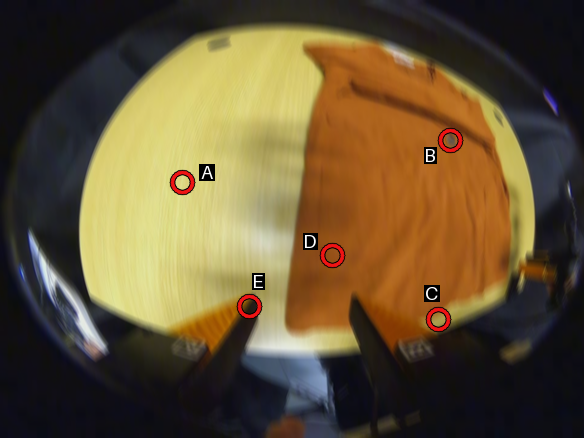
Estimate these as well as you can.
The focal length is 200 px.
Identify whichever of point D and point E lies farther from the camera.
Point D
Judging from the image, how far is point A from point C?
0.40 m
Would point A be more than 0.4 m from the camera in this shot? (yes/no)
No
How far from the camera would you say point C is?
0.19 m
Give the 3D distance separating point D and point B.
0.27 m
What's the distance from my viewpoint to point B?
0.20 m
